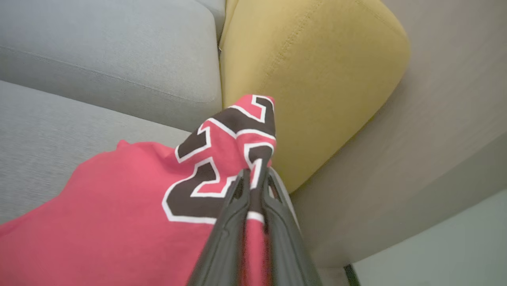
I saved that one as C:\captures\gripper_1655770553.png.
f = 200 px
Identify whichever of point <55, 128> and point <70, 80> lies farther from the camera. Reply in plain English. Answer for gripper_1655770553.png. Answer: Point <70, 80> is deeper.
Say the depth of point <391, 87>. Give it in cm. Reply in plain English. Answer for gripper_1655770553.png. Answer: Approximately 39.9 centimeters.
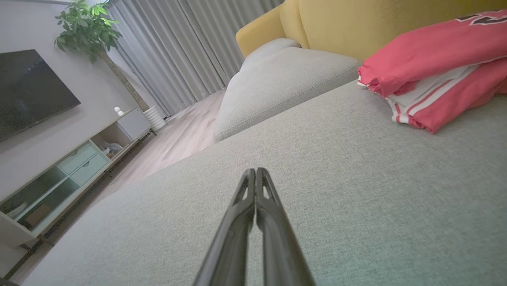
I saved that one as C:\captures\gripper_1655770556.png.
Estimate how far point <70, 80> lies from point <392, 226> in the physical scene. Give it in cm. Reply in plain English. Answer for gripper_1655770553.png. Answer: Somewhere around 74.8 centimeters.
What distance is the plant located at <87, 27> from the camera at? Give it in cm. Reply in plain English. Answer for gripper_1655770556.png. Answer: Depth: 238.2 centimeters.
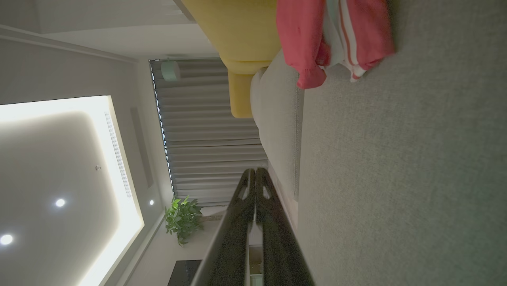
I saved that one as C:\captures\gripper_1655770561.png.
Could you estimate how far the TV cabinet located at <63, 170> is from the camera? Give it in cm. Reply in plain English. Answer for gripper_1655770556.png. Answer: I'd estimate 168.8 centimeters.
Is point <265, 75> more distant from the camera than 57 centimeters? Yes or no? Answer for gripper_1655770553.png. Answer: no
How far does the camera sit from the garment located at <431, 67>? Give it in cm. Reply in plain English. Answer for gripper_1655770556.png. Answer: It's about 18.7 centimeters away.
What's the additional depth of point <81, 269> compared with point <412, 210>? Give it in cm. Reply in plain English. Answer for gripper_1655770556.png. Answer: My estimate is 15.0 centimeters.
